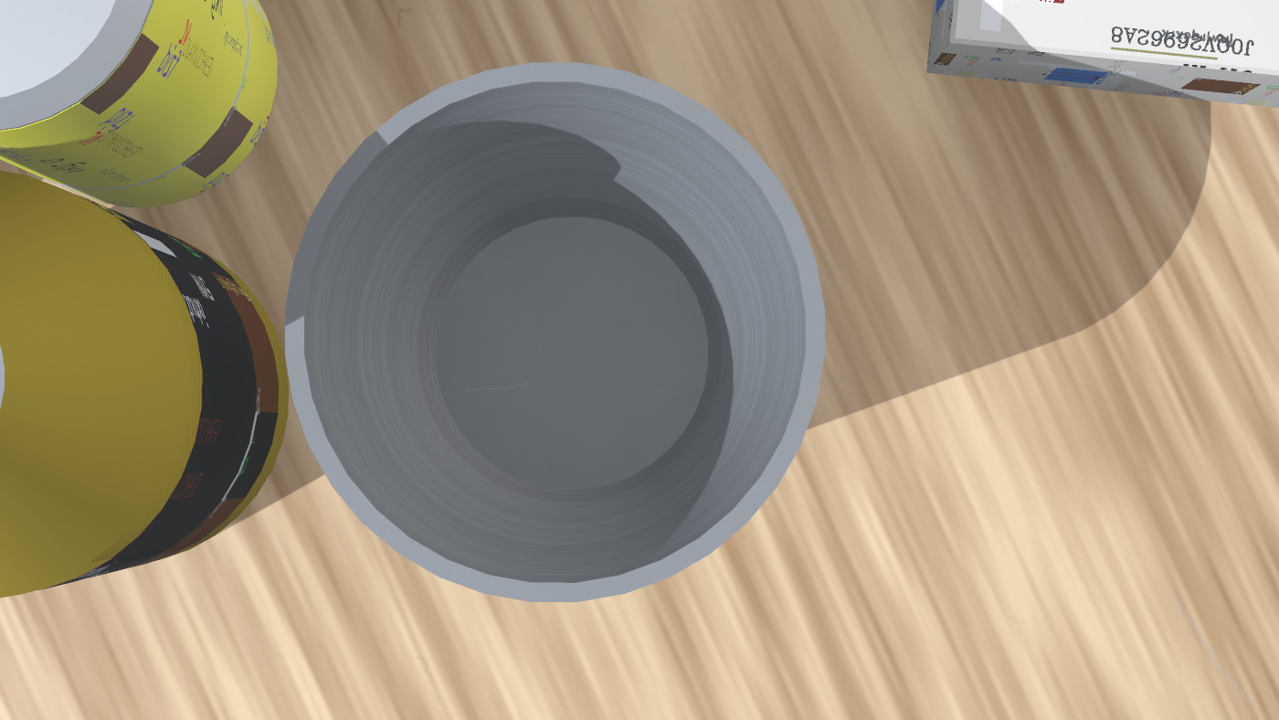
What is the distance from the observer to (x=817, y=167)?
1.690 feet

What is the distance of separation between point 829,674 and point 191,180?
15.4 centimetres

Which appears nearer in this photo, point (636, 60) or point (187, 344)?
point (187, 344)

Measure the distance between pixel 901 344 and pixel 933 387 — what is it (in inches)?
0.42

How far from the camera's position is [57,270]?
1.248 feet

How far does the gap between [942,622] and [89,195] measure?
0.597 ft

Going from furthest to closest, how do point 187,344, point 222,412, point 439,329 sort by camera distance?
point 439,329 → point 222,412 → point 187,344

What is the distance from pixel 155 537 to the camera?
43.2cm

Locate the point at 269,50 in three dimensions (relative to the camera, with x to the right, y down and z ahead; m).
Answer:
(-0.070, -0.059, 0.501)

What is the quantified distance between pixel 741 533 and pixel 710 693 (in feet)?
0.104

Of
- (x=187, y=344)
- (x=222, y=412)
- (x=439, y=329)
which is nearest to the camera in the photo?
(x=187, y=344)

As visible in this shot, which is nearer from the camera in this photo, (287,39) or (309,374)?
(309,374)

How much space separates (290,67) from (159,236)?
0.079 meters

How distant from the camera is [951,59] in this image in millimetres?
495

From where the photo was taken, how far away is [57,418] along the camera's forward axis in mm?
373

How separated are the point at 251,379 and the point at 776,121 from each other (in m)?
0.119

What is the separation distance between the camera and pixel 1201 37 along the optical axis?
0.475 meters

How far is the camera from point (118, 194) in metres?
0.482

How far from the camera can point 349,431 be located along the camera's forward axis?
1.395 ft

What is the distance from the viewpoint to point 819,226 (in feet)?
1.689

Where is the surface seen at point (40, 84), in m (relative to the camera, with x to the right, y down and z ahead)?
(-0.087, -0.040, 0.381)

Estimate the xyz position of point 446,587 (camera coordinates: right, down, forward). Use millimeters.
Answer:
(-38, 44, 513)

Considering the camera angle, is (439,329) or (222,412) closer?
(222,412)
